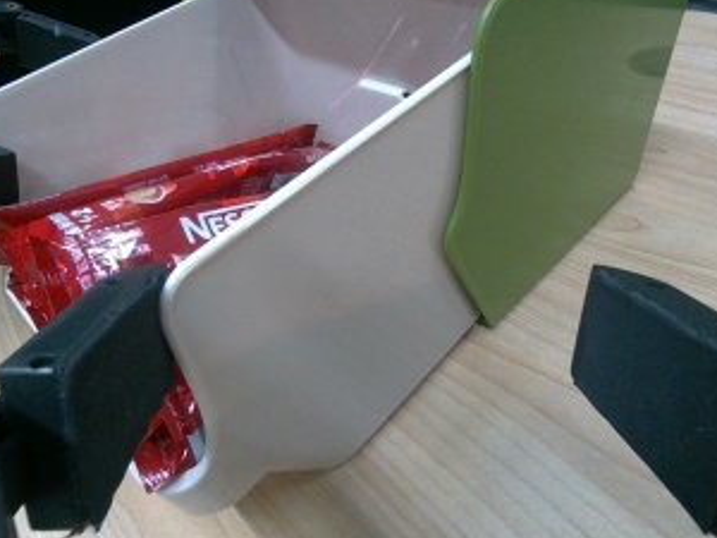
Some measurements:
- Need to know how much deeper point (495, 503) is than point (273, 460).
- I'd say 2.9 centimetres.
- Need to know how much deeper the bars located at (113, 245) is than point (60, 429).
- I'd say 11.2 centimetres.
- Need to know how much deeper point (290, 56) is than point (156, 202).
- I'd say 4.0 centimetres.
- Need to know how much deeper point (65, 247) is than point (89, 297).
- I'd say 9.4 centimetres.
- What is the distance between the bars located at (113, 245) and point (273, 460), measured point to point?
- Best guess: 9.2 centimetres.
